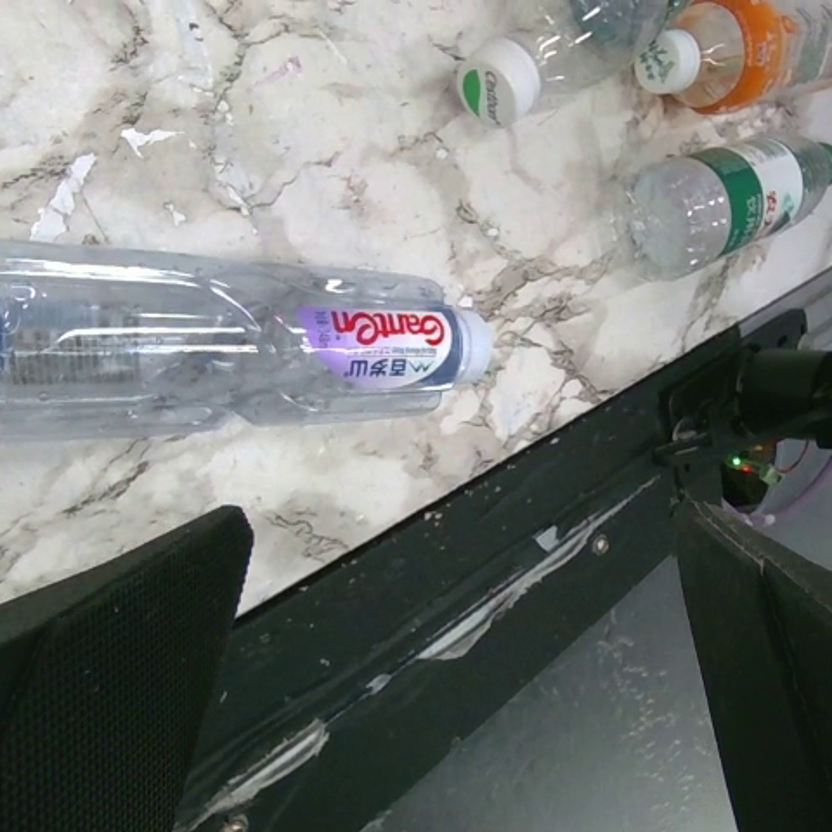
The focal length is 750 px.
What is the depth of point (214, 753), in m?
0.291
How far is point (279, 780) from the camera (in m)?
0.311
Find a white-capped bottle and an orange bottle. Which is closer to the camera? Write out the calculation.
White-capped bottle: at (125, 342), depth: about 21.0 cm
Orange bottle: at (747, 51), depth: about 39.8 cm
Depths: 21.0 < 39.8
Closer: white-capped bottle
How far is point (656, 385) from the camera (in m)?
0.478
